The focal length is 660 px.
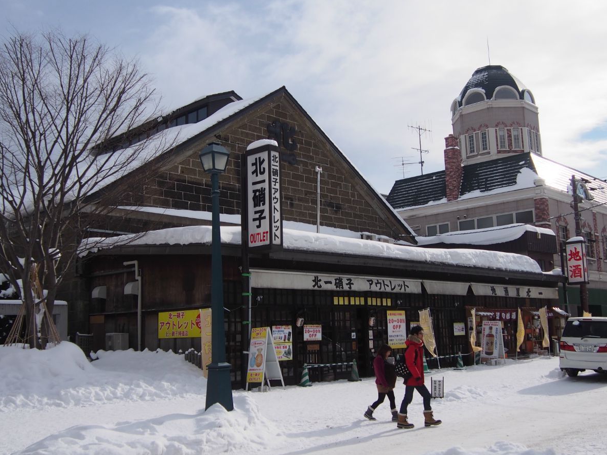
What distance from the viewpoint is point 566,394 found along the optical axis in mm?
15067

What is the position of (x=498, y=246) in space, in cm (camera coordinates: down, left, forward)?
(99, -1002, 3375)

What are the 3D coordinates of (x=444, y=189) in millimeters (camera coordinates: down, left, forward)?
(-2599, -9561, 44581)

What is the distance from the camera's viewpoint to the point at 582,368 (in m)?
17.3

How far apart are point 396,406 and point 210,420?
517cm

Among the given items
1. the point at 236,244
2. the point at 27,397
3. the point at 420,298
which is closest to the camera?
the point at 27,397

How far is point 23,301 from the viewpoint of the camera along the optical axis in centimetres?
1539

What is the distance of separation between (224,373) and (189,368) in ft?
17.7

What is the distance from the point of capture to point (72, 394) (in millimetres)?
13190

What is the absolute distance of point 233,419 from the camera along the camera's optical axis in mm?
10218

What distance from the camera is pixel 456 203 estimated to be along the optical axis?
42.1m

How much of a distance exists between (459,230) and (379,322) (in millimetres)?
22610

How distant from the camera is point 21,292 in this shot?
18.4m

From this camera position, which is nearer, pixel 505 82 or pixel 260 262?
pixel 260 262

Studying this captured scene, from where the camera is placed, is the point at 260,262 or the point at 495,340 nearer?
the point at 260,262

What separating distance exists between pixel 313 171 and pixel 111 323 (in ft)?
33.7

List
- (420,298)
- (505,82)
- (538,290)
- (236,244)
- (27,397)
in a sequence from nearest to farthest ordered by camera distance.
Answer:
1. (27,397)
2. (236,244)
3. (420,298)
4. (538,290)
5. (505,82)

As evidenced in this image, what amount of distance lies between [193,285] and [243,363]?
2314mm

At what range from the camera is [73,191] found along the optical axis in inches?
745

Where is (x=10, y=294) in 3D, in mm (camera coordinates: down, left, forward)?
(1973, 8599, 19461)

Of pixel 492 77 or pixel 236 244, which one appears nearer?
pixel 236 244

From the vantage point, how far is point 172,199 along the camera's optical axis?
69.3ft

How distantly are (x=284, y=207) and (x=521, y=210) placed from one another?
20.3 metres
